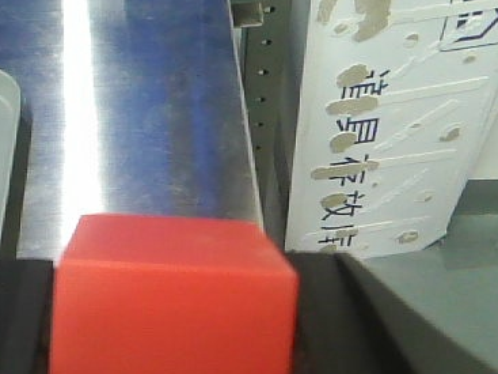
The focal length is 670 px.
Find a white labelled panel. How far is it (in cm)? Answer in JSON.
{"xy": [429, 108], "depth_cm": 98.1}
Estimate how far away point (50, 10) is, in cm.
48.7
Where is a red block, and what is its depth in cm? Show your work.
Position in the image: (173, 344)
Edges: (51, 338), (294, 350)
Span in the image = sqrt((294 - 51)^2 + (350 - 338)^2) = 243 px
Actual span ≈ 3.1 cm
Depth = focal length * actual span / span in the image = 670 * 3.1 / 243 = 8.5 cm
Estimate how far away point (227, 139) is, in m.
0.397
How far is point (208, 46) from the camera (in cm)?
45.1
